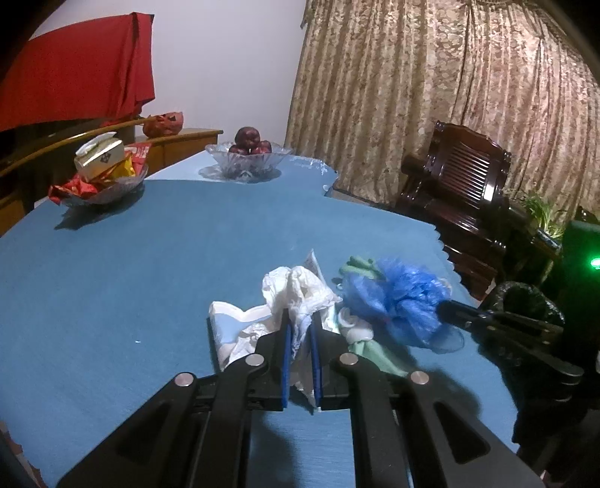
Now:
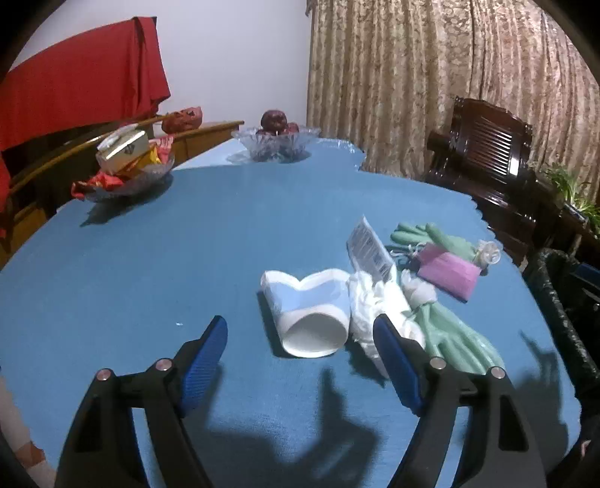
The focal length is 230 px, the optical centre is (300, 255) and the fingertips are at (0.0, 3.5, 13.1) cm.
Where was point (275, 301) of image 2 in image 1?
[217, 332]
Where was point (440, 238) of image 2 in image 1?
[384, 278]
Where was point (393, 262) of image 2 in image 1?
[335, 297]
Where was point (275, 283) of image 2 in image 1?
[220, 314]
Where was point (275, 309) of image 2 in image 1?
[216, 339]
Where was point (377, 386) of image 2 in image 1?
[306, 412]
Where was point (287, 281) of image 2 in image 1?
[231, 311]
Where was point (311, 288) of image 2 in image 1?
[253, 320]
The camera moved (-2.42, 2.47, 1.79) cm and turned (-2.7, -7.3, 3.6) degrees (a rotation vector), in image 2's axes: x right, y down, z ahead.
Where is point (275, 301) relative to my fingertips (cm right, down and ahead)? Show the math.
Match in image 1: (217, 332)
Lens distortion: too large to triangulate
Estimated depth ~ 17.3 cm
Right of the camera = (x - centre x) * depth / focal length = (275 - 300) * 17.3 / 230 = -1.9 cm
Down from the camera = (y - centre y) * depth / focal length = (301 - 255) * 17.3 / 230 = 3.5 cm
Offset = (right, down, depth) - fingertips = (-1.9, 3.5, 17.3) - (0.0, 3.5, 13.1) = (-1.9, 0.0, 4.2) cm
Is that point where the fingertips would close? no
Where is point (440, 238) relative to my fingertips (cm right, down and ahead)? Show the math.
Match in image 1: (384, 278)
Lens distortion: too large to triangulate
Estimated depth ~ 21.3 cm
Right of the camera ~ 15.0 cm
Down from the camera ~ -1.8 cm
Offset = (right, down, depth) - fingertips = (15.0, -1.8, 21.3) - (0.0, 3.5, 13.1) = (15.0, -5.3, 8.2) cm
Is that point where the fingertips would close? no
